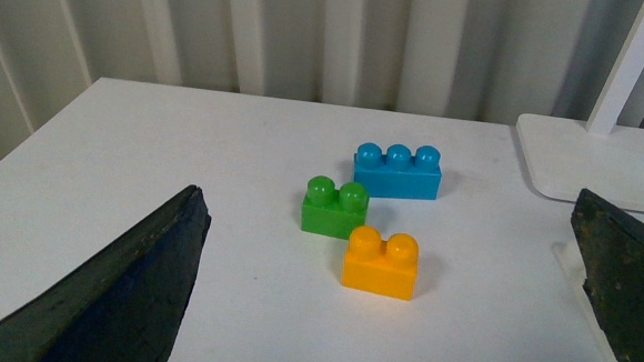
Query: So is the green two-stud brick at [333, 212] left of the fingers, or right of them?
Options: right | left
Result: left
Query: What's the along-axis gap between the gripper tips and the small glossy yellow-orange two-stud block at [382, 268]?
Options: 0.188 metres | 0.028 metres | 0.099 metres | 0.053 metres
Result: 0.188 metres
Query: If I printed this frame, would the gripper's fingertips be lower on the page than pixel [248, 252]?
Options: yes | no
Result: no
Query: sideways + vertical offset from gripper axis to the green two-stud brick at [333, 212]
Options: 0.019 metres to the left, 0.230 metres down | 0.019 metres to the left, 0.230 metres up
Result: 0.019 metres to the left, 0.230 metres down
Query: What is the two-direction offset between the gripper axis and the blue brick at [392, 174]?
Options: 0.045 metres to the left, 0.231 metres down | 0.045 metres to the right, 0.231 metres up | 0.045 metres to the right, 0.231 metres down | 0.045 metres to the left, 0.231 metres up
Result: 0.045 metres to the right, 0.231 metres down
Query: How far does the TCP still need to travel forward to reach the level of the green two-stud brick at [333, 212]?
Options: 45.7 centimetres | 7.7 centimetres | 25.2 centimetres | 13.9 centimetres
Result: 25.2 centimetres
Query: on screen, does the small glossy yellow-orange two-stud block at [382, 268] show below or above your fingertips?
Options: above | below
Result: below
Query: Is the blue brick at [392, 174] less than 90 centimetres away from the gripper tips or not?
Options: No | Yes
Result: Yes
